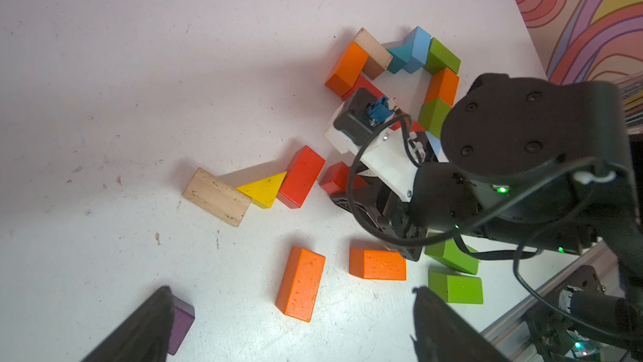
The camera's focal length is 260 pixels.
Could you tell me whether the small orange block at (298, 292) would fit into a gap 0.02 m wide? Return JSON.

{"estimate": false}

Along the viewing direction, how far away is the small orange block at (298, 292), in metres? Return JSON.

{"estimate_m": 0.258}

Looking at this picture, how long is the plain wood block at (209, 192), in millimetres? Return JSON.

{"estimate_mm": 58}

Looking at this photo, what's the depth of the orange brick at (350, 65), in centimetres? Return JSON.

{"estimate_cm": 34.1}

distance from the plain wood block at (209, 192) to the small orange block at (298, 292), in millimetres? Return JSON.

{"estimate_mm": 126}

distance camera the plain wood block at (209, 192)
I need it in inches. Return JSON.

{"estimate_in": 9.8}

